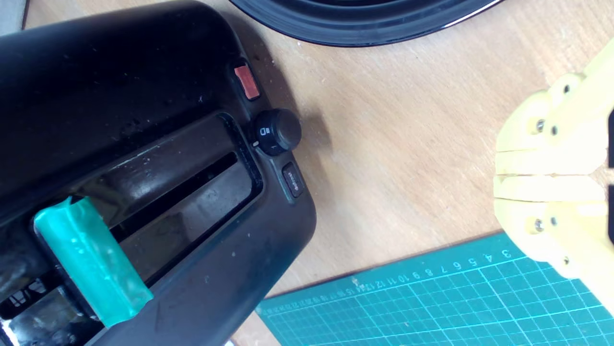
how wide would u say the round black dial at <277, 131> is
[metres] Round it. 0.04 m
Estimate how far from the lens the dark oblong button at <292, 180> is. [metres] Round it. 0.31 m
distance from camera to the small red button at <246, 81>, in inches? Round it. 12 in
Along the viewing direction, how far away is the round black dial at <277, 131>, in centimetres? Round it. 28 cm
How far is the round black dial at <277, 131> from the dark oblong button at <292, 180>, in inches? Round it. 2 in
